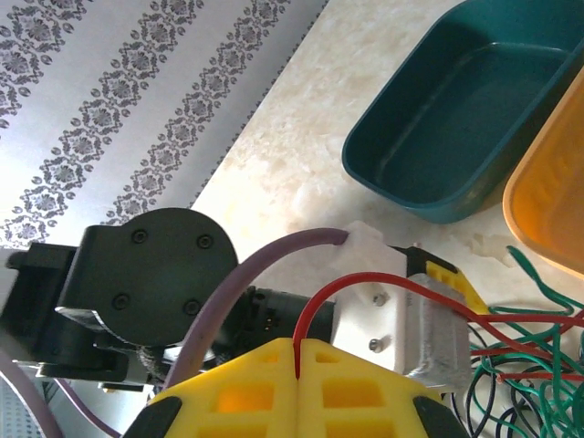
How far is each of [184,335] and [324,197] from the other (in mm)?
380

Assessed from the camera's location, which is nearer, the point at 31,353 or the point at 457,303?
the point at 457,303

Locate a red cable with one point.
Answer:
[401,281]

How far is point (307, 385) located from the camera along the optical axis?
0.07 metres

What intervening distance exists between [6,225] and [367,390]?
0.72 metres

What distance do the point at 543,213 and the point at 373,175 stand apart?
18.5cm

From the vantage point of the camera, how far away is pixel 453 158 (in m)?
0.39

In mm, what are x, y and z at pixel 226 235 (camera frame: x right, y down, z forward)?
(-27, 5, 149)

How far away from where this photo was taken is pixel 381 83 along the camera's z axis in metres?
0.52

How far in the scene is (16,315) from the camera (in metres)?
0.19

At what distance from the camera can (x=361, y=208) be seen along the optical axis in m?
0.45

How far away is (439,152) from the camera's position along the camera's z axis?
1.338 ft

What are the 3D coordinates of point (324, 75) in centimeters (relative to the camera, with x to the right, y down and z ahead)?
(5.5, -25.4, 61.5)

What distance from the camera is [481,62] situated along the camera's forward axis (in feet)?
1.38

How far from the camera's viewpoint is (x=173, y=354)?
0.457 ft

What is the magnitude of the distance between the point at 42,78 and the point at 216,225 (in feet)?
1.90

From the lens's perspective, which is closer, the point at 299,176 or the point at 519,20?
the point at 519,20

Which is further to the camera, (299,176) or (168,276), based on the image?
(299,176)
